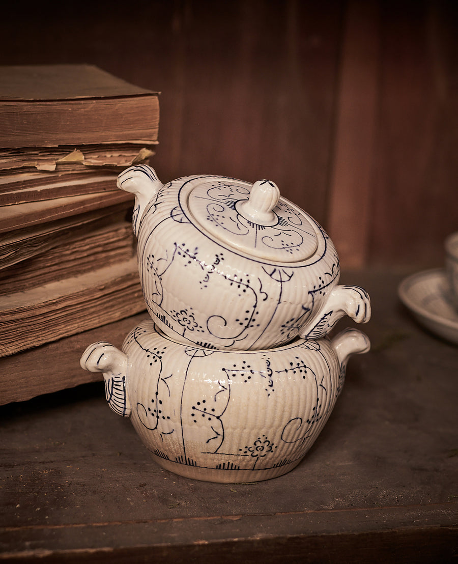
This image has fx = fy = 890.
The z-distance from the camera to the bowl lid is 0.456 metres.
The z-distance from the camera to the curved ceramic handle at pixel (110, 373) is 0.468 metres.
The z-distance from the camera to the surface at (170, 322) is 0.457 metres.
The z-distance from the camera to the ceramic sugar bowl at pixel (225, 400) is 0.444 metres.
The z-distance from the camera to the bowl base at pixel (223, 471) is 0.466 metres.
